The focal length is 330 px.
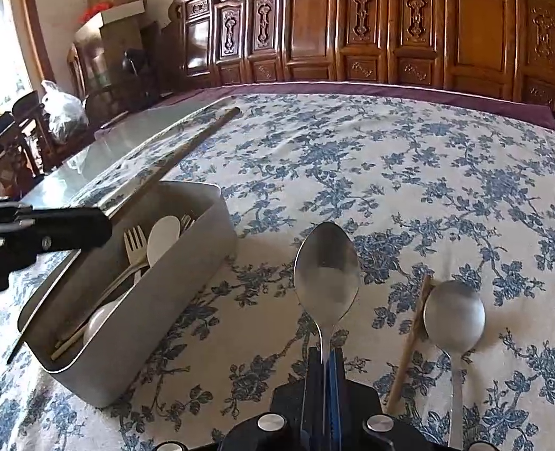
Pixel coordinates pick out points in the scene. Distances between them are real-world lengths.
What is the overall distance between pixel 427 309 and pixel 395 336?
0.028m

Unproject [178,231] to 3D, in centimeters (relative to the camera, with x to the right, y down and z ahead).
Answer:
(-9.7, 0.4, 30.9)

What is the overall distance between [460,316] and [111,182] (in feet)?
1.857

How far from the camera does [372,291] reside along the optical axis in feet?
0.751

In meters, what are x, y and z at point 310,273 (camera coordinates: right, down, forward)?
(0.014, 0.021, 0.141)

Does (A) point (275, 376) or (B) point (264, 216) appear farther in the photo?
(B) point (264, 216)

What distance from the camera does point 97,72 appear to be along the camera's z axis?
1.651m

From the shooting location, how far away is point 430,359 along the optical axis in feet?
0.568

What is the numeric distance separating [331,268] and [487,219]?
217mm

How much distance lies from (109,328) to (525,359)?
10.83 inches

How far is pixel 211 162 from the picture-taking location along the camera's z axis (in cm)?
47.0

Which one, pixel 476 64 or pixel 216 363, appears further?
pixel 476 64

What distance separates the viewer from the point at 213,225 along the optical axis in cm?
26.8

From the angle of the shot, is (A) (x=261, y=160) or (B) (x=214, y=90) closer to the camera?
(A) (x=261, y=160)

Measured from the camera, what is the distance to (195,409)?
180 millimetres

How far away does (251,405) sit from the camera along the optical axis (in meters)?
0.176

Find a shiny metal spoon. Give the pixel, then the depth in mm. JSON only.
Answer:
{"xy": [326, 269], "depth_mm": 141}

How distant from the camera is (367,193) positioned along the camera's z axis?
33.2 cm
